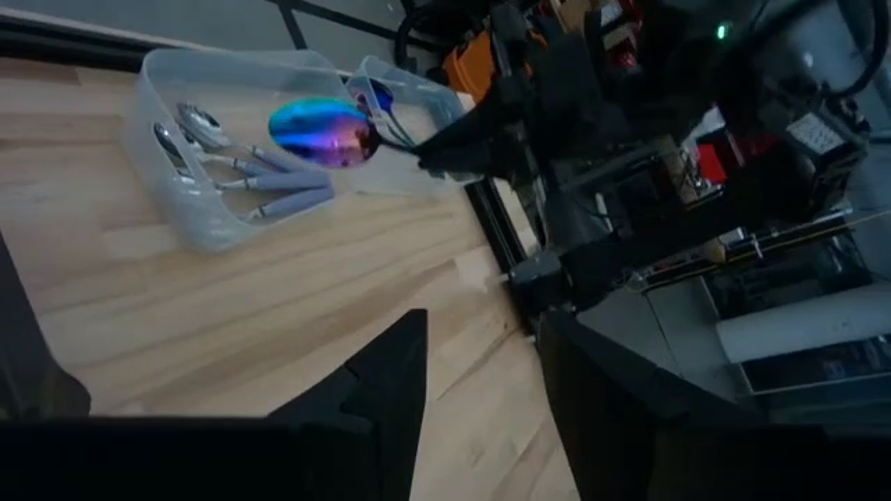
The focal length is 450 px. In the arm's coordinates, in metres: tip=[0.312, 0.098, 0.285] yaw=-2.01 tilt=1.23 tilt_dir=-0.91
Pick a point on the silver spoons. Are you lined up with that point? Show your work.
Silver spoons: at (234, 163)
Going straight down, the gripper lands at: (67, 481)
Offset right in the image ≈ 0.008 m
Offset up in the image ≈ 0.260 m
Image right, in the arm's axes = (cos(yaw), sin(yaw)) = (cos(-2.01), sin(-2.01)) = (-0.425, -0.905)
Image up, in the arm's axes = (-sin(yaw), cos(yaw)) = (0.905, -0.425)
Move = offset right * image right + offset up * image up = 0.008 * (-0.425, -0.905) + 0.260 * (0.905, -0.425) = (0.232, -0.118) m
Goal = tip + move = (0.312, 0.098) + (0.232, -0.118) = (0.544, -0.020) m
Distance to move = sqrt(0.232^2 + (-0.118)^2) = 0.260 m
Lined up (within 0.02 m)? 0.260 >= 0.02, so no
